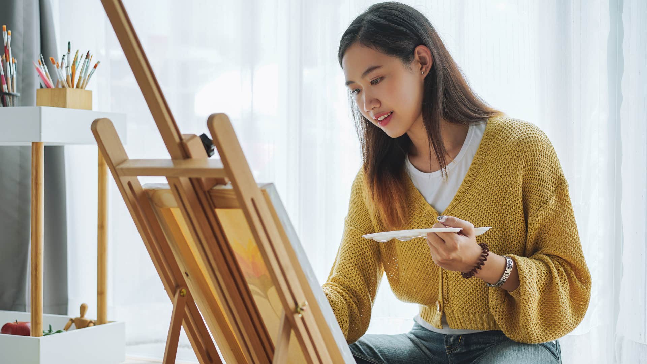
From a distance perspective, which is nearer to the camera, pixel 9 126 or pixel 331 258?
pixel 9 126

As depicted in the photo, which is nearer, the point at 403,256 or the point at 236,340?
the point at 236,340

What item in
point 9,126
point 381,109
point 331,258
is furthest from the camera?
point 331,258

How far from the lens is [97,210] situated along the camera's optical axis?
254 cm

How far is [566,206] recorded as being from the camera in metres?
1.21

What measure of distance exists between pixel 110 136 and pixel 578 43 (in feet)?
5.34

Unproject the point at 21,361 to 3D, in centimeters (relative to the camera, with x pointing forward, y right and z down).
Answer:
(183, -101, 60)

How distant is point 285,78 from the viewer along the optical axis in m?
2.24

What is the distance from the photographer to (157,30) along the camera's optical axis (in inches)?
93.4

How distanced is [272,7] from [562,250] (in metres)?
1.55

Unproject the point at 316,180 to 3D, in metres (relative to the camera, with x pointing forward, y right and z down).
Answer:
(2.22, -0.03, 0.00)

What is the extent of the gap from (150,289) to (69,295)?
398mm

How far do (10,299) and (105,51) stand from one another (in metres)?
1.15

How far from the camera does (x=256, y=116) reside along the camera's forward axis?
227 cm

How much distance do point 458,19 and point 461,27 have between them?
3 centimetres

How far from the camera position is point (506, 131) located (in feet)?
4.27

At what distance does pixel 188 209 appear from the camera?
0.80m

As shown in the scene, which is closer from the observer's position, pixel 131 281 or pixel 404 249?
pixel 404 249

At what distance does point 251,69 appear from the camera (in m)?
2.26

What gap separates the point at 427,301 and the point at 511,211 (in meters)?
0.31

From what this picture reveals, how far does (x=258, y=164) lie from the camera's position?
2281 mm

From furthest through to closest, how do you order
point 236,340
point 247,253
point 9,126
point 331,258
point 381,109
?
1. point 331,258
2. point 9,126
3. point 381,109
4. point 236,340
5. point 247,253

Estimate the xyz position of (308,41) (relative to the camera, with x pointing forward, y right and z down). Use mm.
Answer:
(2195, -62, -563)
